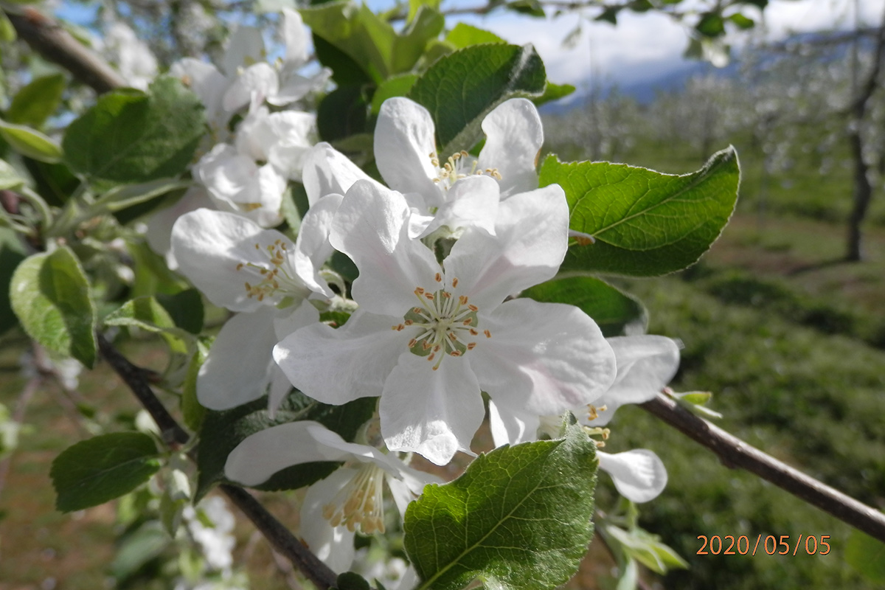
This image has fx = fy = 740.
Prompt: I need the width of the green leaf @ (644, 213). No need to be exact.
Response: 15 mm.

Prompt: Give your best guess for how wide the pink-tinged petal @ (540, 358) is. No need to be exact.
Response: 14 mm.

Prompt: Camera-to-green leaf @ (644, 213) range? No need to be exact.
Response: 107 mm.

